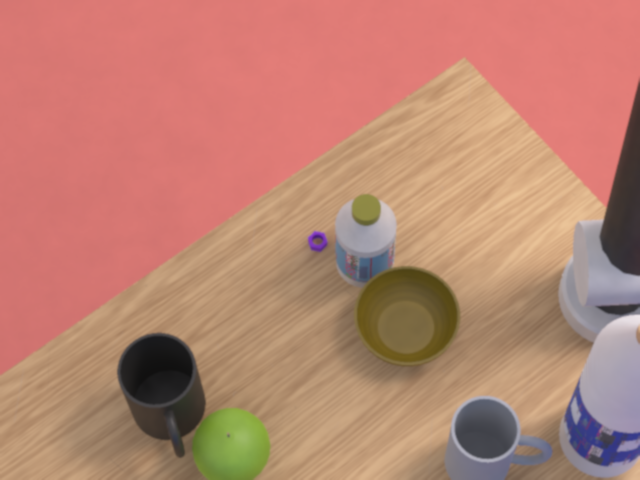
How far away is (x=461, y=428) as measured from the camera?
5.100ft

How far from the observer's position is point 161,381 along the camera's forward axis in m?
1.611

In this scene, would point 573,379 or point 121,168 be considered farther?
point 121,168

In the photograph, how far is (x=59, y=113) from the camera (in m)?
2.612

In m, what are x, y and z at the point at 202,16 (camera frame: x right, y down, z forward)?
(-0.208, -0.396, 2.688)

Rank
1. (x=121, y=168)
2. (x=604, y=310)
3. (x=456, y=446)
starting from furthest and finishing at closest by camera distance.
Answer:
(x=121, y=168) > (x=604, y=310) > (x=456, y=446)

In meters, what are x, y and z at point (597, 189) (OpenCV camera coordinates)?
(0.463, -0.084, 2.534)

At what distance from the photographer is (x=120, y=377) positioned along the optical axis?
1502 mm

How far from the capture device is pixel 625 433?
56.09 inches

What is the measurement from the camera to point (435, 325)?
163.0cm

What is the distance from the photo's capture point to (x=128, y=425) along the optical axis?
159.6cm

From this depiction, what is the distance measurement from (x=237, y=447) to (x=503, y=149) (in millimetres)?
474

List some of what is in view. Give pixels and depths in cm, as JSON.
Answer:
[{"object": "bottle", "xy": [364, 239], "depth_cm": 156.1}]

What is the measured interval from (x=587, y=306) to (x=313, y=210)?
0.321 meters

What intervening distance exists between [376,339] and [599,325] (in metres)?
0.235

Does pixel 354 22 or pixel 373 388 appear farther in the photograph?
pixel 354 22

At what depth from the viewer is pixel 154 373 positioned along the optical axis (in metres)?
1.613

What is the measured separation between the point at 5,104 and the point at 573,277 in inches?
51.96
